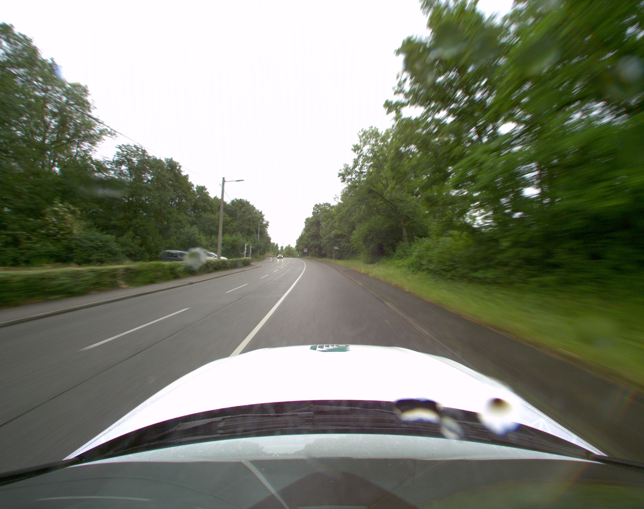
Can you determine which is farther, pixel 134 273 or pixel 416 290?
pixel 134 273

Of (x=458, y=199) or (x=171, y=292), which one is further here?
(x=171, y=292)

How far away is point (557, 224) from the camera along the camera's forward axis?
22.6 feet

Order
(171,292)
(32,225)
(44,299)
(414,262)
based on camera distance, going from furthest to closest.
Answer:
(32,225)
(414,262)
(171,292)
(44,299)

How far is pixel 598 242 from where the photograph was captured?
20.4 feet

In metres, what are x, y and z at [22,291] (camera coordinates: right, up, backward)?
(-8.71, -1.07, -6.90)

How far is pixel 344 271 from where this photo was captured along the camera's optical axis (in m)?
20.5

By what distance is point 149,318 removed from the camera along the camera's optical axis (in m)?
5.92

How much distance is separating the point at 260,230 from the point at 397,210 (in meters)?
58.0

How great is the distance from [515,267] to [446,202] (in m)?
3.07

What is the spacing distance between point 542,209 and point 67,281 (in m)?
13.5

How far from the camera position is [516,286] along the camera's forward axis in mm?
7862

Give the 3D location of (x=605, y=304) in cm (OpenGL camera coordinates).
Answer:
(610, -110, -528)

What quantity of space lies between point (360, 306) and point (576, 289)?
5.48 meters

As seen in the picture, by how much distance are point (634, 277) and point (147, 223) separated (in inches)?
1498

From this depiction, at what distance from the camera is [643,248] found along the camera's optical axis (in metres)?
5.60

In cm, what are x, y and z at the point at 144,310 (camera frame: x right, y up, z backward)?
(-519, -162, -687)

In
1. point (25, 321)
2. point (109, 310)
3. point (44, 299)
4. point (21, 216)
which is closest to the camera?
point (25, 321)

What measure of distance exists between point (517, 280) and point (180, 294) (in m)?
12.2

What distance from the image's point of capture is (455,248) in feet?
41.5

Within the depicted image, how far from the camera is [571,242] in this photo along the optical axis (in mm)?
6643

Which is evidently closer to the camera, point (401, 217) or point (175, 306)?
point (175, 306)

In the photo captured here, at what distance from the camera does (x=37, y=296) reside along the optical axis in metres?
7.41
